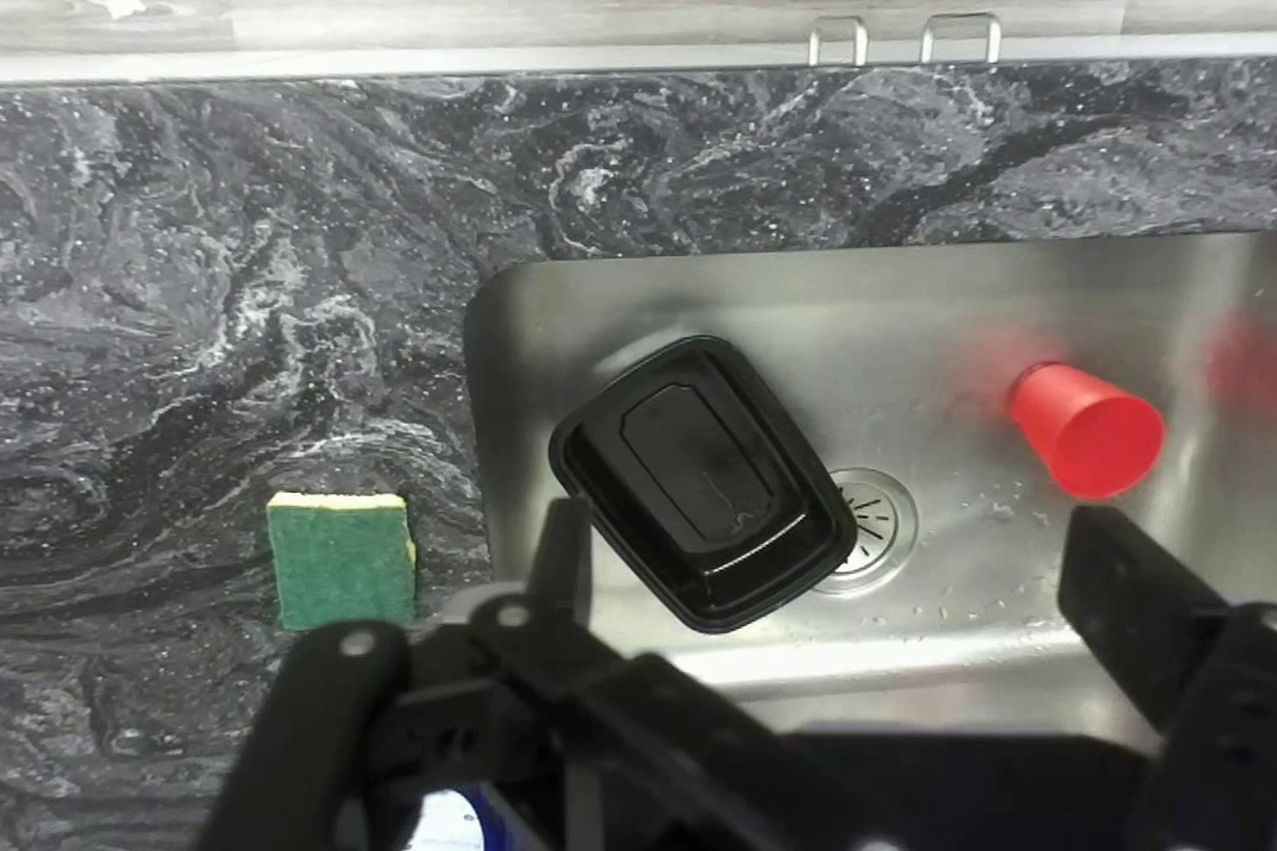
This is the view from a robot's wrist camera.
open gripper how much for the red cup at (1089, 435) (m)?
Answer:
0.07 metres
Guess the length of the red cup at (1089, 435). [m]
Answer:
0.11 metres
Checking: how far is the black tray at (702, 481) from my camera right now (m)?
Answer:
0.64 metres
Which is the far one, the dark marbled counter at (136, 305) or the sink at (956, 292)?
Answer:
the sink
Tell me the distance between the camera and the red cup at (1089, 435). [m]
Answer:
0.56 metres
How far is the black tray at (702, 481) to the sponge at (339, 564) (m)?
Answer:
0.27 metres
